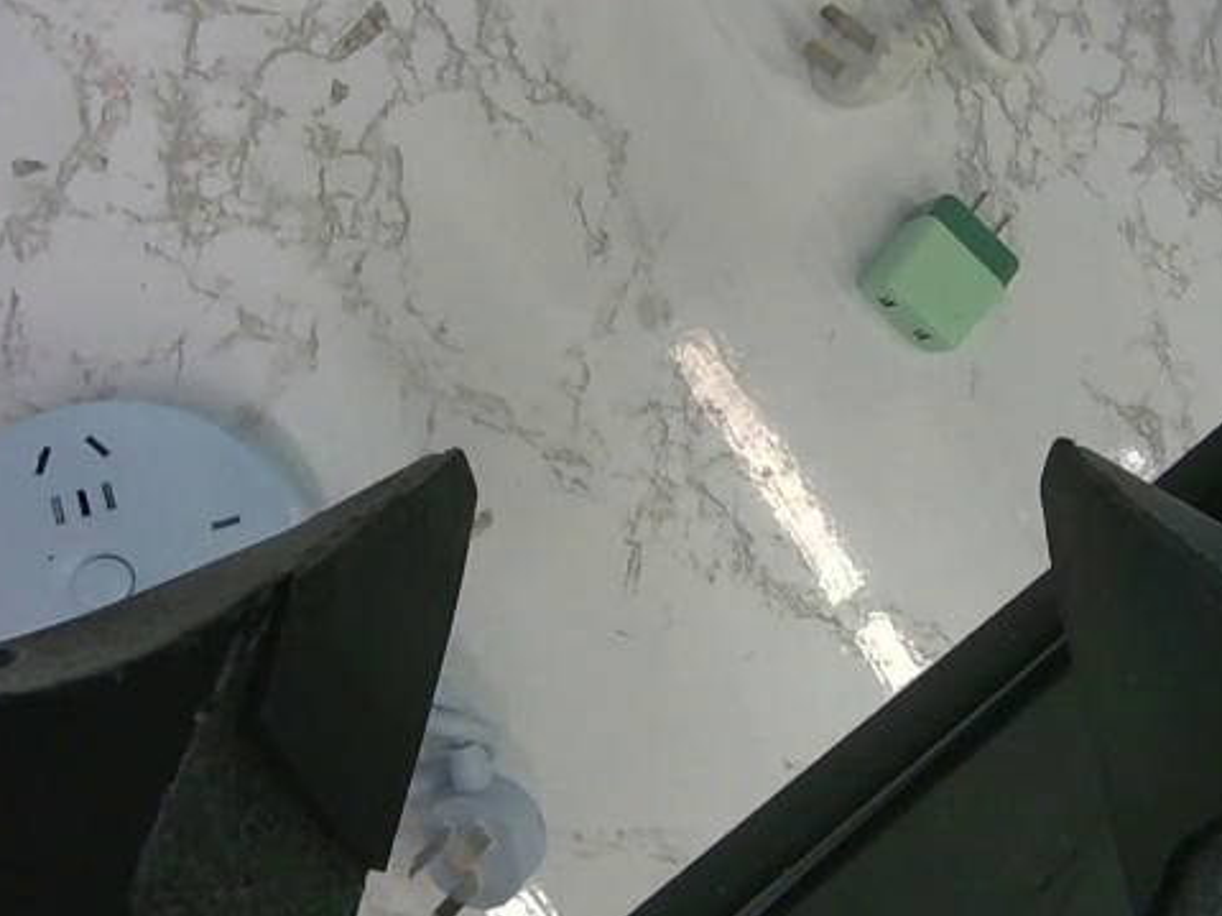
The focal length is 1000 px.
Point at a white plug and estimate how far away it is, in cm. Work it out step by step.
Pixel: (883, 62)
Edges: (804, 52), (931, 61)
Span in the image = √((931 − 804)² + (61 − 52)²) = 127 px
Physical span ≈ 4.9 cm
Distance from the camera = focal length × physical span ÷ span in the image = 1000 × 4.9 ÷ 127 = 38.6 cm
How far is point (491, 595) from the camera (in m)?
0.330
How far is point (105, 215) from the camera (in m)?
0.305
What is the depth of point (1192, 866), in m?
0.098
